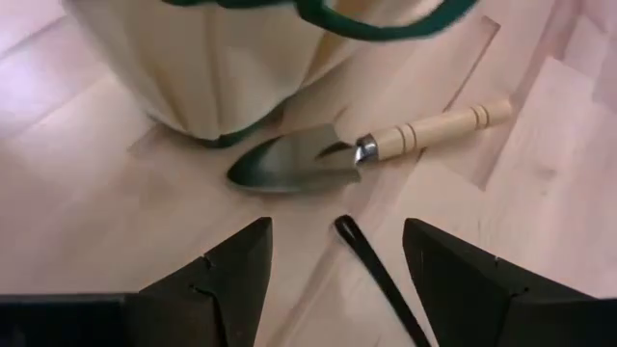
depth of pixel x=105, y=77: About 16.8cm.
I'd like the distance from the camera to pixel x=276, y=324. About 13.8cm.
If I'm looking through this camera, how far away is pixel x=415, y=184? About 18.1cm.
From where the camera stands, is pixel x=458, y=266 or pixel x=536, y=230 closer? Pixel x=458, y=266.
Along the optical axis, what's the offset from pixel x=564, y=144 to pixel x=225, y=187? About -6.2cm.
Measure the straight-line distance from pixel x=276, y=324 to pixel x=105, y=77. About 15.7cm.
